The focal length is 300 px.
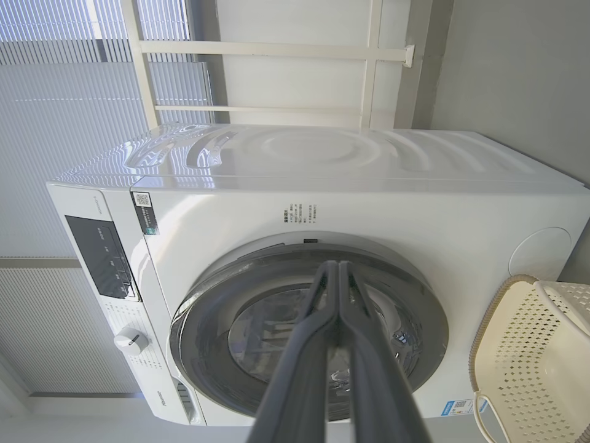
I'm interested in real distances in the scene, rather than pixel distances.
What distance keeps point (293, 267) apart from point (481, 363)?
0.421 meters

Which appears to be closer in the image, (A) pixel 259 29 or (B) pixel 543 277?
(B) pixel 543 277

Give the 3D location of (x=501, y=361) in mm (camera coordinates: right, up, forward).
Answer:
(377, -257, 511)

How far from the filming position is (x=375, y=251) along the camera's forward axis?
40.3 centimetres

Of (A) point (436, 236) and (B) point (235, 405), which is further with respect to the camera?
(B) point (235, 405)

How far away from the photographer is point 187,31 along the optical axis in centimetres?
102.0

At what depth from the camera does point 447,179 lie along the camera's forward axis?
1.351 feet

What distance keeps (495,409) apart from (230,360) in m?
0.455

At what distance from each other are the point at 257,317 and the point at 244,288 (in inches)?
4.32

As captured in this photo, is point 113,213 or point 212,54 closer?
point 113,213

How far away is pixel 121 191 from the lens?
1.303 ft

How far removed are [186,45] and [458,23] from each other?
2.734 ft

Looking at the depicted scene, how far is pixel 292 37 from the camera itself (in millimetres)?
1019

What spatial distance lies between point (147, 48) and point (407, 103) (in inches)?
34.09

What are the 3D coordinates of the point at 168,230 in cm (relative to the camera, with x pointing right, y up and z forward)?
(-16.8, -1.2, 42.5)

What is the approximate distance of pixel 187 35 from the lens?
1.025 metres

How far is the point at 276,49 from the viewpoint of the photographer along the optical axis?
3.324 feet

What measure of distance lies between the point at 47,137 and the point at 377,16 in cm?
132.1

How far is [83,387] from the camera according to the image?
6.531 feet

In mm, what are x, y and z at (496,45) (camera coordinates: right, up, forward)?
(467, 412, 645)

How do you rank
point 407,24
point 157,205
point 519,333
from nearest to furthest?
point 157,205, point 519,333, point 407,24

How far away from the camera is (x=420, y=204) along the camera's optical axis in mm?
396

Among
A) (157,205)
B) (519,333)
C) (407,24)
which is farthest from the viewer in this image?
(407,24)
